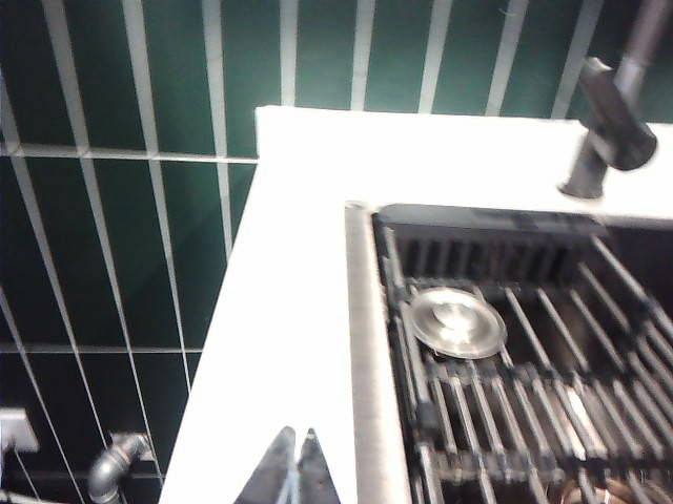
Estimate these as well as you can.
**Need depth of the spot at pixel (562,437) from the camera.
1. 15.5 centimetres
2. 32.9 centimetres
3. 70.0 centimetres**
2.

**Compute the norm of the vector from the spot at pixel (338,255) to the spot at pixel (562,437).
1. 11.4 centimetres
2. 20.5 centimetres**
2.

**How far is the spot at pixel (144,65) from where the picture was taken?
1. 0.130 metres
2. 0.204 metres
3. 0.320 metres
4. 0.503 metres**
4.

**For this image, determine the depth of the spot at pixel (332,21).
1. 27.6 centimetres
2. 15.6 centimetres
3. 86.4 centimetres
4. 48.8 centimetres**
4.

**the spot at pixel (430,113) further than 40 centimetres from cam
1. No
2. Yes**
2.

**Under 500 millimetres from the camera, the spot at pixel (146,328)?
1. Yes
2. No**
2.

